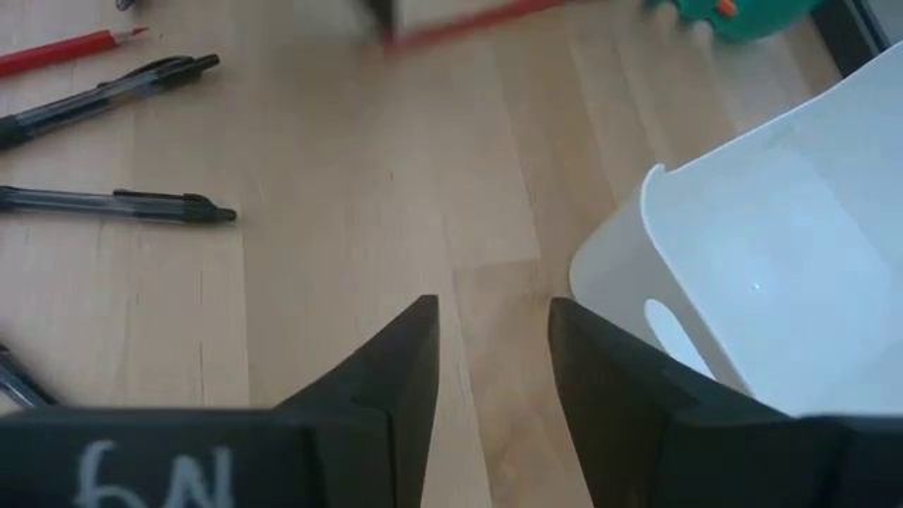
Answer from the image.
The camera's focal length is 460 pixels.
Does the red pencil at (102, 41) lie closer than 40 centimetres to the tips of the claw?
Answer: yes
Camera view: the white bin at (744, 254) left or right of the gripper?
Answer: right
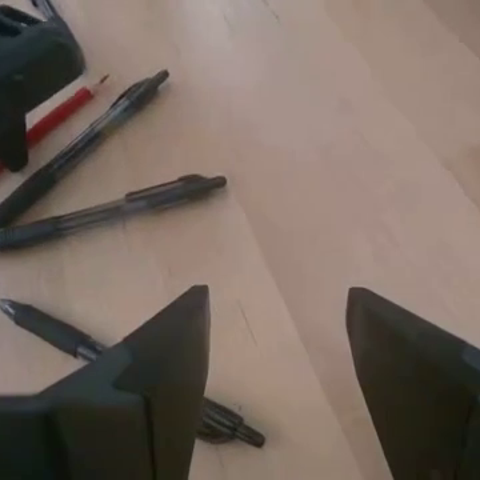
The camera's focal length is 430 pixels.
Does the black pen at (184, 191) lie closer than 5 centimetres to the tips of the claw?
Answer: no
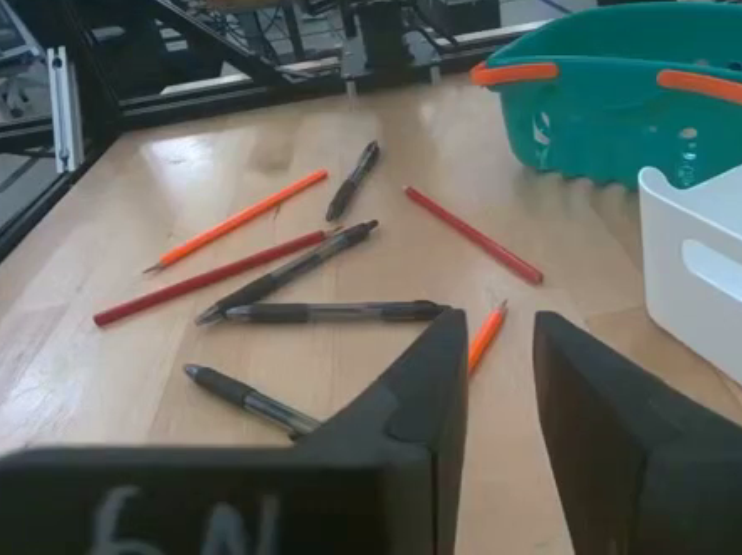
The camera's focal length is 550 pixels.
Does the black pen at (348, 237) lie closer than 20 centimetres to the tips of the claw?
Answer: no
